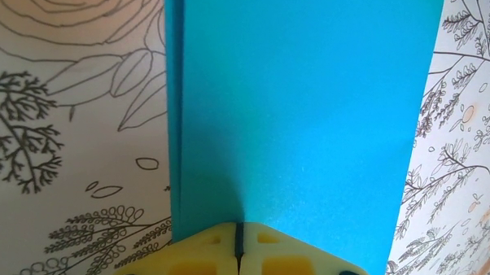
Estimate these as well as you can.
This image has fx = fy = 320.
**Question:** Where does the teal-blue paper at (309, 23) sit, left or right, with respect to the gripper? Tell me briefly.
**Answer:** The teal-blue paper? right.

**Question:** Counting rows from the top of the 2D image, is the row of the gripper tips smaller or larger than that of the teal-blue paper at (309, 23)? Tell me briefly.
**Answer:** The row number is larger for the gripper tips.

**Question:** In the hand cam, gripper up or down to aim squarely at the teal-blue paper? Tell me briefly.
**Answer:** Should be up.

